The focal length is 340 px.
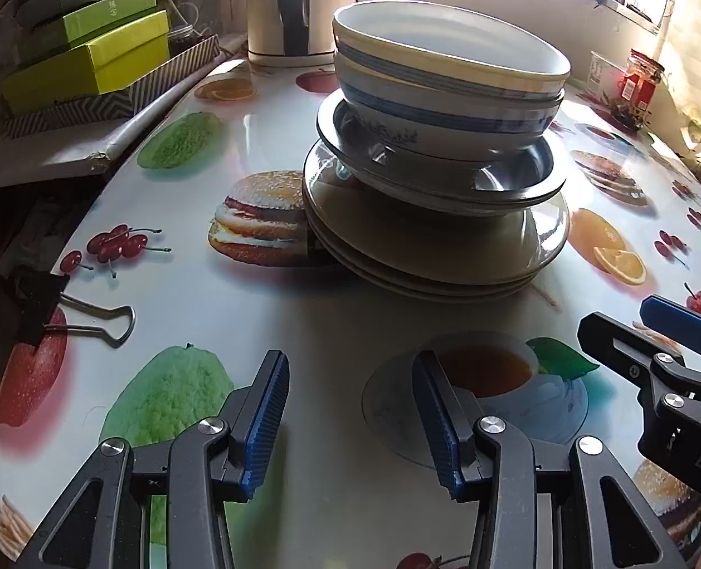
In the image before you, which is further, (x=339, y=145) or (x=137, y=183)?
(x=137, y=183)

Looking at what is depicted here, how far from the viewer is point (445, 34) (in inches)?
5.94

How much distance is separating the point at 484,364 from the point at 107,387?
0.572 ft

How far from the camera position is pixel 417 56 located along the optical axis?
0.303ft

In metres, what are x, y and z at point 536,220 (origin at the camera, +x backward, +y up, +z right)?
(-0.155, 0.032, 0.096)

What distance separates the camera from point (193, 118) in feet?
0.873

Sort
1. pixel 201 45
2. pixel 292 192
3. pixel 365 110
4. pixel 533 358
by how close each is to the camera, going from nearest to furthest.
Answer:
pixel 365 110
pixel 533 358
pixel 292 192
pixel 201 45

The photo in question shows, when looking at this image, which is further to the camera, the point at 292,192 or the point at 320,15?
the point at 320,15

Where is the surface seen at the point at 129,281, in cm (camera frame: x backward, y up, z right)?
(-16.0, 0.0, -12.1)

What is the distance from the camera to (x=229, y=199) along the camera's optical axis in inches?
7.89

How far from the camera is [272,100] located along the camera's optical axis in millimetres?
288

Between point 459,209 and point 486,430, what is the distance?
8.0 cm

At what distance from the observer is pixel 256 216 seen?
0.631 ft

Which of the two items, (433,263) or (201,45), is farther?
(201,45)

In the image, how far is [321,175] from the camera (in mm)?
169

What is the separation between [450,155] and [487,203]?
0.025 meters

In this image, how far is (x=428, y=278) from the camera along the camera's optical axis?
13.3 cm

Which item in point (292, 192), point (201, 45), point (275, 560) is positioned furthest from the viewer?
point (201, 45)

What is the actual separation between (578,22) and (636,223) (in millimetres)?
575

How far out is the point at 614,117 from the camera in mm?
387

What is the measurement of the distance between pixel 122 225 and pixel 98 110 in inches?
9.12

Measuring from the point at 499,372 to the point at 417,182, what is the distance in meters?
0.091

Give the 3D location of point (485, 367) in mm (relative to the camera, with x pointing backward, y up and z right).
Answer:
(-143, -38, 61)
